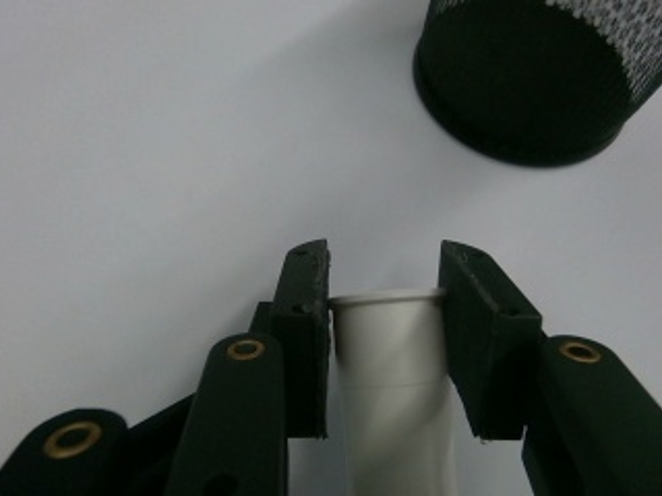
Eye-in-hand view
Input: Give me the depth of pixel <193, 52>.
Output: 17.8 cm
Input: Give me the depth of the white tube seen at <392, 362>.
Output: 8.8 cm
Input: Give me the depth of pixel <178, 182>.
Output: 15.2 cm
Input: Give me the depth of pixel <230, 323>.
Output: 13.2 cm
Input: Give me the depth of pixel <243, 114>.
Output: 16.5 cm
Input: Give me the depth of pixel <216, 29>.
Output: 18.4 cm
